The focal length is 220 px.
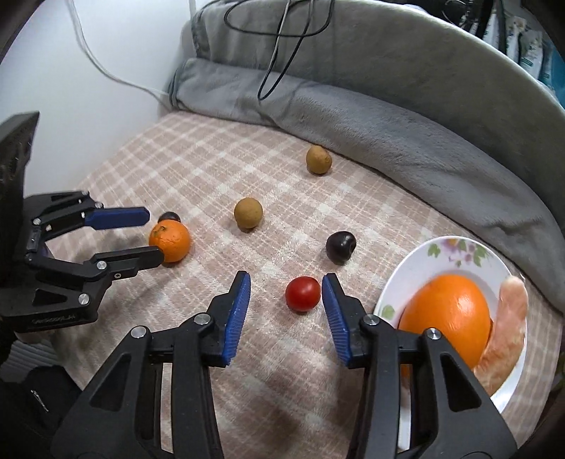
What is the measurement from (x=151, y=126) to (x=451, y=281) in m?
0.468

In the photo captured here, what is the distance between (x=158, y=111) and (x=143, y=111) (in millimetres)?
37

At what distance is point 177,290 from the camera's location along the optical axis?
154 millimetres

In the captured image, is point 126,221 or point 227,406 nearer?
point 227,406

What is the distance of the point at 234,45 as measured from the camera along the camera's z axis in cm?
27.1

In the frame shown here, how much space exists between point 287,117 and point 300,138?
0.107 feet

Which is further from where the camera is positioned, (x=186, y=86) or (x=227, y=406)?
(x=186, y=86)

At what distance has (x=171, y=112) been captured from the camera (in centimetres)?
35.0

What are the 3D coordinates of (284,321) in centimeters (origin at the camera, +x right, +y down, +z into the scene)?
(0.0, 7.0, 14.4)

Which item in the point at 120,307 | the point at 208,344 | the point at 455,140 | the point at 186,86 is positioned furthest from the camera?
the point at 186,86

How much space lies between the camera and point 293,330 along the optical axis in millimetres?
140

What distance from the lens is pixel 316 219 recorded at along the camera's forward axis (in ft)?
0.643

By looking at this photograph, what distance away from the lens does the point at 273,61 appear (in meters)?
0.260

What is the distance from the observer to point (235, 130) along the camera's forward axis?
0.944ft

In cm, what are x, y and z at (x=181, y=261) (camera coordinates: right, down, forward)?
(-8.8, 3.3, 17.1)

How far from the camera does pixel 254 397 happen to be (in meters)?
0.109

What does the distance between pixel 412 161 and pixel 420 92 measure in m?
0.085

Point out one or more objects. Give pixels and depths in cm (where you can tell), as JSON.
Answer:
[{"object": "peeled pale segment", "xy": [508, 317]}, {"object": "small red tomato", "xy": [303, 293], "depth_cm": 13.8}, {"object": "dark plum", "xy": [339, 248], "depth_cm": 16.2}, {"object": "grey blanket roll", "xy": [376, 126], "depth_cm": 20.5}, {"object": "white flowered plate", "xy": [455, 248], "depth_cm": 14.0}]
